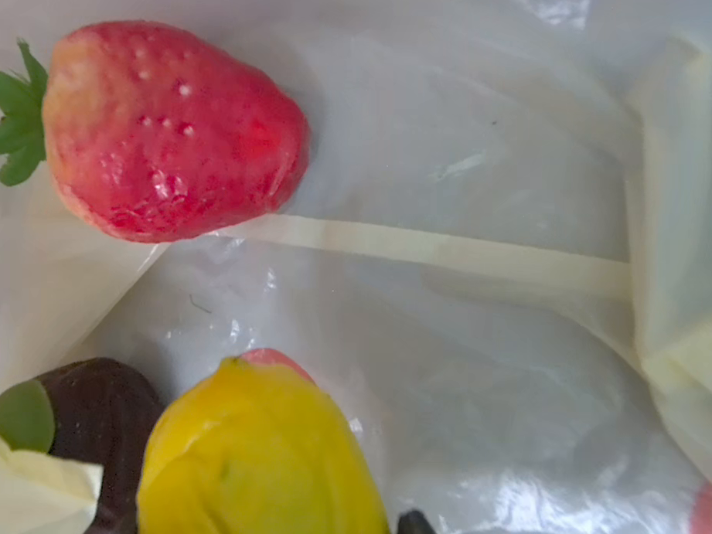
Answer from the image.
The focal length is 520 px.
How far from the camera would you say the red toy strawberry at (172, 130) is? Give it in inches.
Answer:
4.7 inches
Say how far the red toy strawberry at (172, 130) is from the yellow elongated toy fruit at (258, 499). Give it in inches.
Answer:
3.3 inches
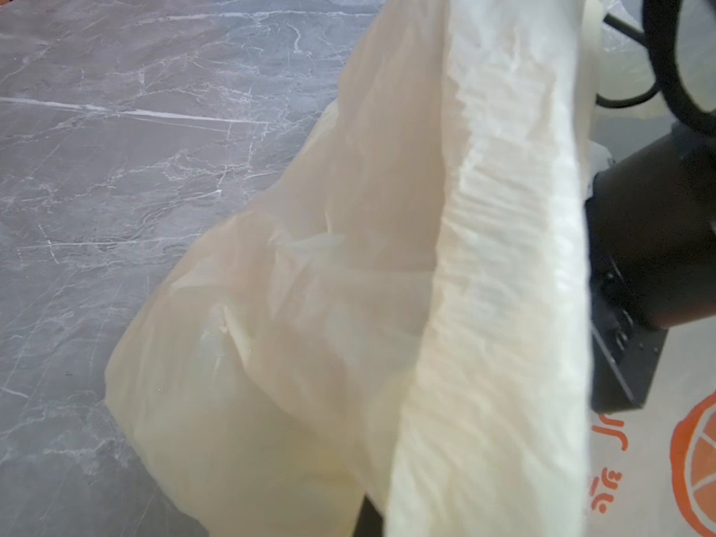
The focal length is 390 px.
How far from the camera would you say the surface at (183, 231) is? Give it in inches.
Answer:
11.9 inches
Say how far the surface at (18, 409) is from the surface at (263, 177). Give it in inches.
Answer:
8.1 inches
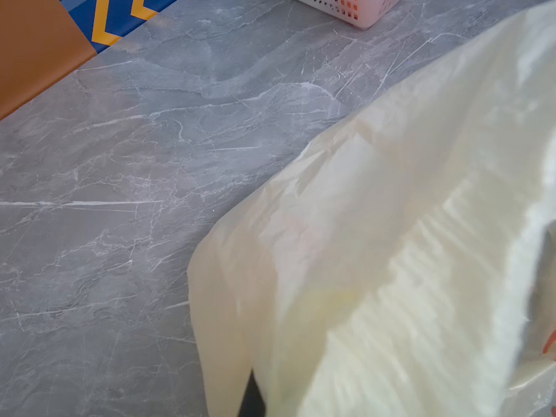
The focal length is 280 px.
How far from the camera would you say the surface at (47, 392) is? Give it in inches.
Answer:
10.2 inches
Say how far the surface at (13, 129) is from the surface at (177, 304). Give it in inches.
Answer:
15.5 inches
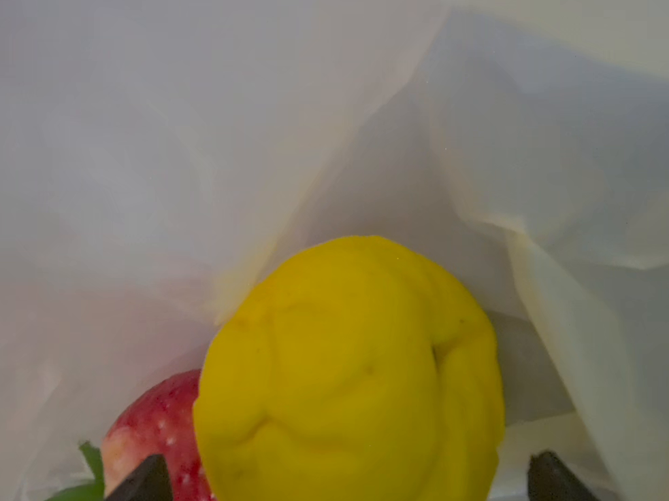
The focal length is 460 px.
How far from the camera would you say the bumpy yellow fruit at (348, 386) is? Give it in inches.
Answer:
3.7 inches
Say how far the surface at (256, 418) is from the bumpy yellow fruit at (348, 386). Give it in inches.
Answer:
0.8 inches
